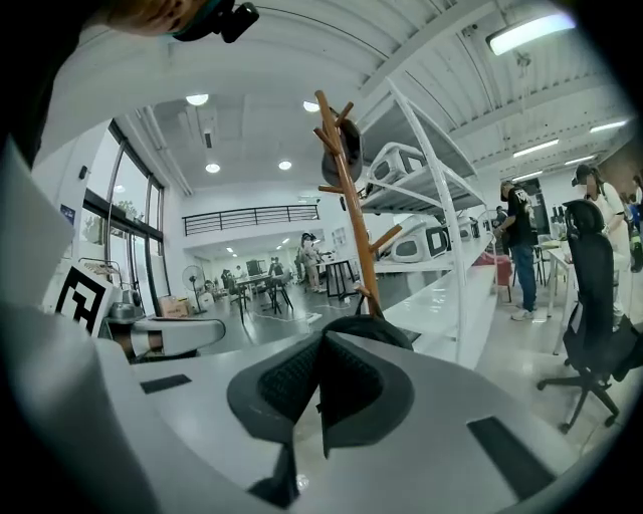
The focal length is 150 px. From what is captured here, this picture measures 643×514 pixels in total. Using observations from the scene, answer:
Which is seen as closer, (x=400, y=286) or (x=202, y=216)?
(x=400, y=286)

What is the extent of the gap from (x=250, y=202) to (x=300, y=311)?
5207 millimetres

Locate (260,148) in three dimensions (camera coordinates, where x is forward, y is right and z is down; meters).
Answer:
(4.181, -2.110, -3.663)

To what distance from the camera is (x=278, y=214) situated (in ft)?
19.920

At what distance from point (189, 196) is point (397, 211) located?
24.462 ft

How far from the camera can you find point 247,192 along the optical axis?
18.621 feet

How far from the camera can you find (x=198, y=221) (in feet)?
16.166

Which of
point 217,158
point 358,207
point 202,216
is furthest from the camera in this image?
point 202,216

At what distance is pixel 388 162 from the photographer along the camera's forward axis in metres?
0.648

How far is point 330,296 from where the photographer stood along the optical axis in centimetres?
320.8

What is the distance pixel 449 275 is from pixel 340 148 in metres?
1.908

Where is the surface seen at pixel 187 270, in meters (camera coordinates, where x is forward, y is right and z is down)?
(3.727, -4.214, 0.395)

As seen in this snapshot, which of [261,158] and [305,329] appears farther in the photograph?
[261,158]

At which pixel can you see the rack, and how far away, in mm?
[349,196], 375 mm

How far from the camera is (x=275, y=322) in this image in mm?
2328

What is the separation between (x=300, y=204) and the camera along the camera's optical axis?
6467 millimetres

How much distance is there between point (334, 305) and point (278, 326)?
1.026m

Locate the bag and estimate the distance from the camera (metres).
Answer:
[367, 327], 0.317 metres

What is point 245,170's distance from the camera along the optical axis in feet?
16.650
